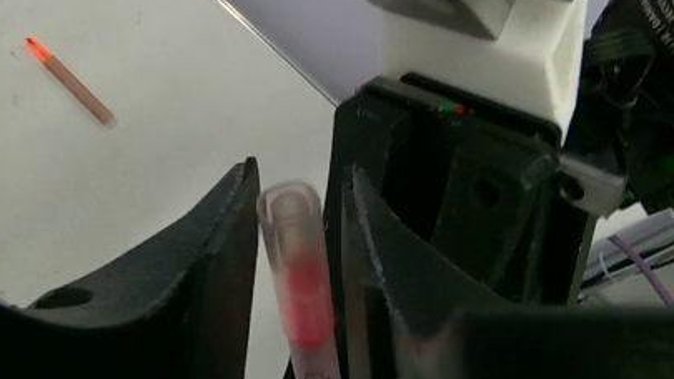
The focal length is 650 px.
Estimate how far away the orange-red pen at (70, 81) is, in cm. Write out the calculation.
Real size ≈ 10.7 cm
Endpoints: (27, 38), (113, 124)
Size in the image = √((113 − 27)² + (124 − 38)²) = 122 px
Depth = focal length × real size / size in the image = 650 × 10.7 / 122 = 57.0 cm
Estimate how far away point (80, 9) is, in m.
0.634
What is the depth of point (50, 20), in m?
0.603
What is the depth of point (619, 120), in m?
0.222
